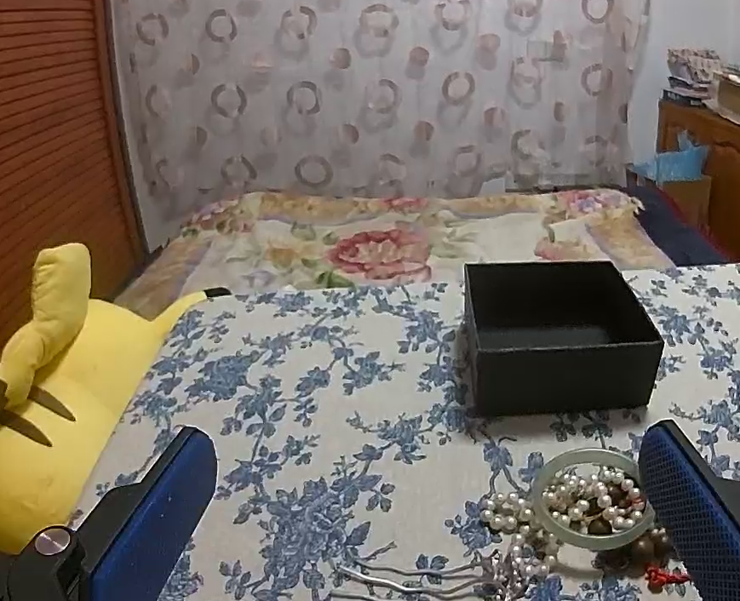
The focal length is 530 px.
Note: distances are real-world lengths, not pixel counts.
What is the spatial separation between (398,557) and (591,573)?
0.104 meters

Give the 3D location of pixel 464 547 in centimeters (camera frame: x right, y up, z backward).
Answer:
(4.8, -13.5, -26.0)

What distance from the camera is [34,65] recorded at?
82.2 cm

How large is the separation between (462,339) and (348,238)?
0.982m

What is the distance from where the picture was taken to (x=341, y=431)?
35.3 centimetres

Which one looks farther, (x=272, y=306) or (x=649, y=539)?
(x=272, y=306)

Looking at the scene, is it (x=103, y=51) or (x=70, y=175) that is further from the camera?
(x=103, y=51)

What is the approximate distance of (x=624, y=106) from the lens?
2.045 meters

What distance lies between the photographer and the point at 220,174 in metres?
2.231

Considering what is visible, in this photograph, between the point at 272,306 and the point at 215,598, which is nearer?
the point at 215,598

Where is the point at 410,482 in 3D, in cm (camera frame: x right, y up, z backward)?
(2.3, -11.2, -30.8)

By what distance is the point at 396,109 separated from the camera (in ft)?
6.926

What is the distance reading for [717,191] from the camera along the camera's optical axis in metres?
1.706

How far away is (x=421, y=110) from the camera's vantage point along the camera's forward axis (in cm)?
211.4

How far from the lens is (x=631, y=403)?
33.3cm

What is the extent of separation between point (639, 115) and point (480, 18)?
879 millimetres

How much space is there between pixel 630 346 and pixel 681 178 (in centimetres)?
187.3
